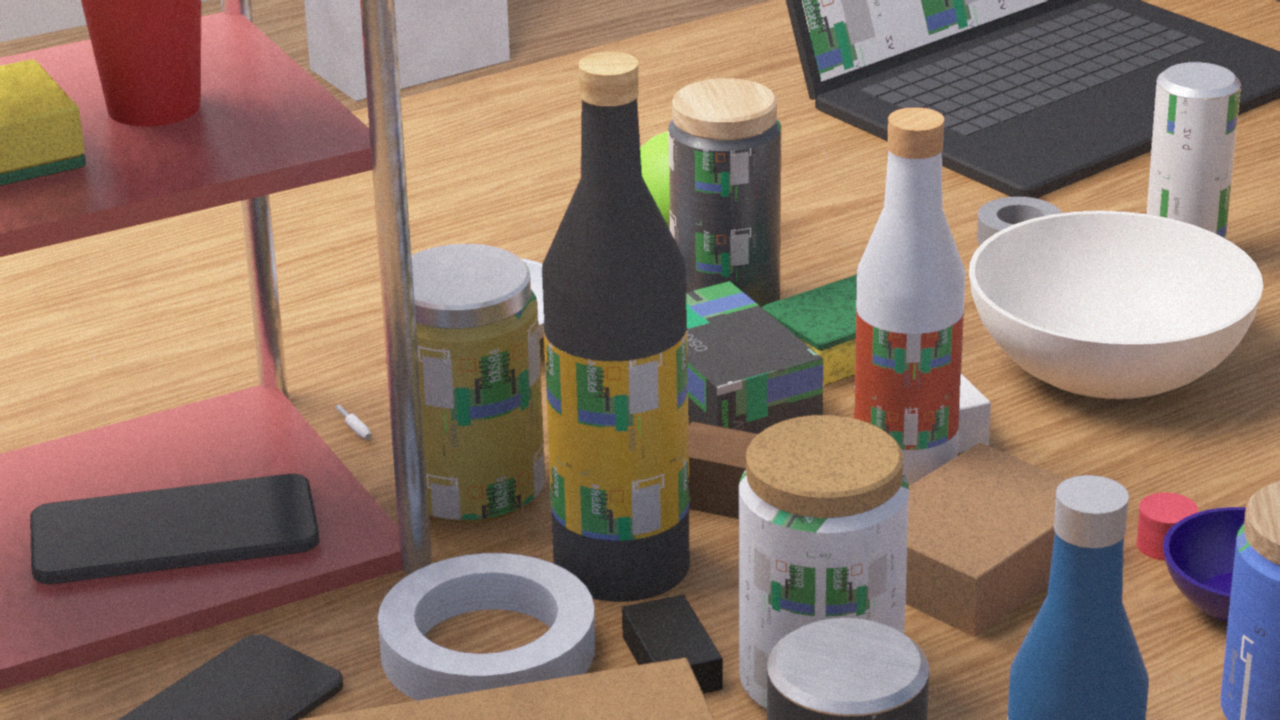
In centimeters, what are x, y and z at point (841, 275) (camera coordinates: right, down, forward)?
(13.4, -5.6, 183.4)

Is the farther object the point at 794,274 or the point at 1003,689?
the point at 794,274

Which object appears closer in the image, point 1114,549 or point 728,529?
point 1114,549

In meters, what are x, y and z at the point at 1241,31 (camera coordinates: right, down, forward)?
(0.478, -0.261, 2.190)

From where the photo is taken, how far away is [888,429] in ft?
5.10

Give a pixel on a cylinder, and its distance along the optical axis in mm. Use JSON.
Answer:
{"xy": [1160, 520], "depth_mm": 1516}

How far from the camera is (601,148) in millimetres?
1394

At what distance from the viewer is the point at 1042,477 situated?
1.53 m

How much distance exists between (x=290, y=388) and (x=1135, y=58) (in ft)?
2.50

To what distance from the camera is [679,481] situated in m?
1.49

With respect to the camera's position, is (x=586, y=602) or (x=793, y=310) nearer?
(x=586, y=602)

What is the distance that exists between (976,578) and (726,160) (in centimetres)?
36.7

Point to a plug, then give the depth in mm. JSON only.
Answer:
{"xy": [355, 423], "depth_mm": 1661}

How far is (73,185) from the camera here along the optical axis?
1375mm

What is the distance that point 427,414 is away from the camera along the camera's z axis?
1.54 meters

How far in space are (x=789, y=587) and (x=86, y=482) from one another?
46.3cm

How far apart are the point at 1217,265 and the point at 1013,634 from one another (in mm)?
373

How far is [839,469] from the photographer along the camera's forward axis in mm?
1350

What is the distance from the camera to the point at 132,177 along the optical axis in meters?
1.38
